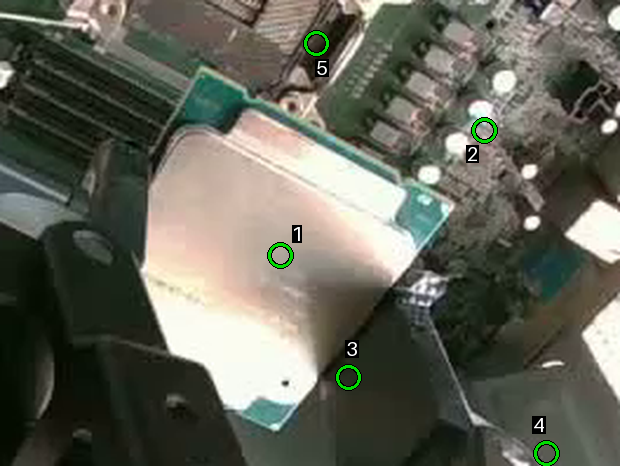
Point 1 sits 156 mm from the camera.
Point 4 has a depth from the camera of 305 mm.
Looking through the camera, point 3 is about 156 mm away.
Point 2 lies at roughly 348 mm from the camera.
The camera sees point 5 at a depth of 323 mm.
